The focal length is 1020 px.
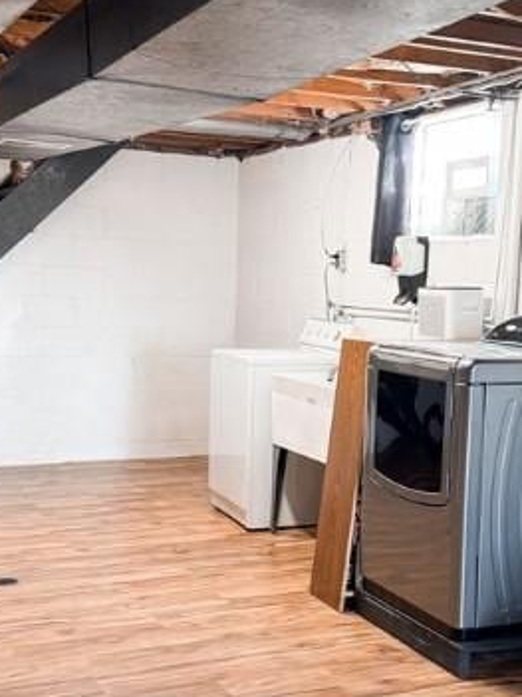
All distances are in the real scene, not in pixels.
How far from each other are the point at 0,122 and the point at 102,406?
3.20 metres

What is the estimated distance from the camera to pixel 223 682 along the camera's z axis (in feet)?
11.1

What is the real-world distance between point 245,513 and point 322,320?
1345 mm

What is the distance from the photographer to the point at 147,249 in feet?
24.0

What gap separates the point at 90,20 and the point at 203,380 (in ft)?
14.7

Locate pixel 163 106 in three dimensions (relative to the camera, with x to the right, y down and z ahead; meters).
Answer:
(-0.35, -0.88, 3.74)

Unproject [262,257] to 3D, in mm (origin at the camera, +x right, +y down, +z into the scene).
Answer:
(19, -634, 7119)

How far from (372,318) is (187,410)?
89.6 inches

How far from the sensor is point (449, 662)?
3529 millimetres

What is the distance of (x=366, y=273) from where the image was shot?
227 inches

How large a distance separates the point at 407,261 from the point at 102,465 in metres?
2.96

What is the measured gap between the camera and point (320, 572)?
434 cm

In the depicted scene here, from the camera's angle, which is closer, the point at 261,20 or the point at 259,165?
the point at 261,20

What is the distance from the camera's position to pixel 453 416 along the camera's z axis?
351cm

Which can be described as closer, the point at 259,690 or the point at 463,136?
the point at 259,690

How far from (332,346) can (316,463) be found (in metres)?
0.69

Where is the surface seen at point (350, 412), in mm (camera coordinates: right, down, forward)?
(383, 272, 4312)

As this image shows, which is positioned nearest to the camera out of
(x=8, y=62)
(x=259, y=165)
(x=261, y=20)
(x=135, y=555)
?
(x=261, y=20)

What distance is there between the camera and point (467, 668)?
348 cm

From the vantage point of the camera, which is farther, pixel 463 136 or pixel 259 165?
pixel 259 165

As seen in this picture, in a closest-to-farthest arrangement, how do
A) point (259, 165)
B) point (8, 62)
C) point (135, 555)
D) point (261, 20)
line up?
point (261, 20)
point (8, 62)
point (135, 555)
point (259, 165)

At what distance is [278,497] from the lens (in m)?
5.35

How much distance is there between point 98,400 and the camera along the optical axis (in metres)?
7.20
